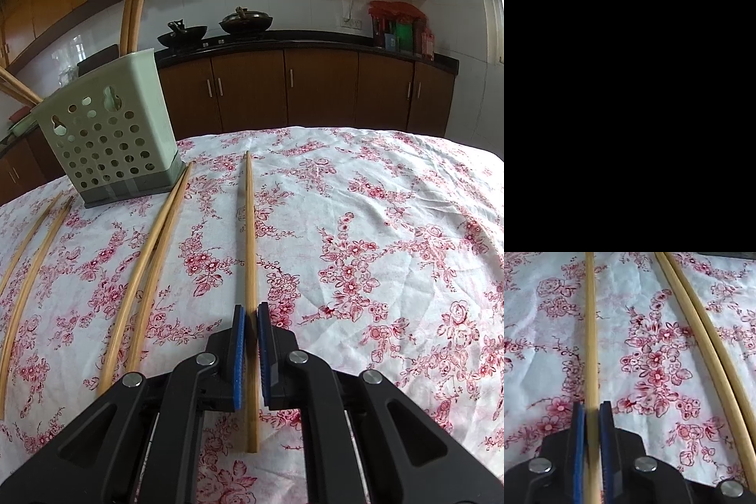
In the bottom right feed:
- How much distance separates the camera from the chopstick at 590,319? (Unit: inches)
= 6.4
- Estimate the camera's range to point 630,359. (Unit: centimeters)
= 15.4
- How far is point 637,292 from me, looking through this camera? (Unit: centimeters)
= 18.5
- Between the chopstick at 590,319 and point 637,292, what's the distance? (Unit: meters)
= 0.044
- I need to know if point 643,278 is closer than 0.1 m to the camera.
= nope
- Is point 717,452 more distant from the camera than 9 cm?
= yep
